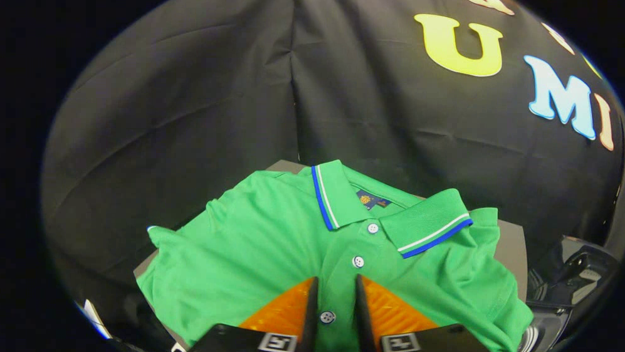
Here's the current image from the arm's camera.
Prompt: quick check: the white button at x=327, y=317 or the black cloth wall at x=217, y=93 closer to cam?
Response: the white button

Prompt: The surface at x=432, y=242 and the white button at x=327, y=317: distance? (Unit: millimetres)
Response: ~109 millimetres

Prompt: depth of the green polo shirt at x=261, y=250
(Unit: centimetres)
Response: ~17.2 centimetres

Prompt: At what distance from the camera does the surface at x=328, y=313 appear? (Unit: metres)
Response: ~0.109 metres

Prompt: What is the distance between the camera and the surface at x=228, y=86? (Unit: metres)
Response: ~0.595 metres

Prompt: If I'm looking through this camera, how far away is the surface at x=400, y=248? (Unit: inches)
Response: ~5.8 inches

